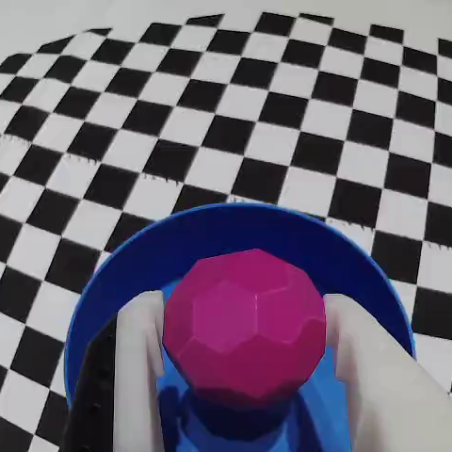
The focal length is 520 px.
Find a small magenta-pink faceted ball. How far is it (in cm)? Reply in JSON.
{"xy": [246, 322], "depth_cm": 10.4}
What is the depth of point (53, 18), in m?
0.27
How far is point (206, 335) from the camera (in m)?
0.10
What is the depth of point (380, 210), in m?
0.21
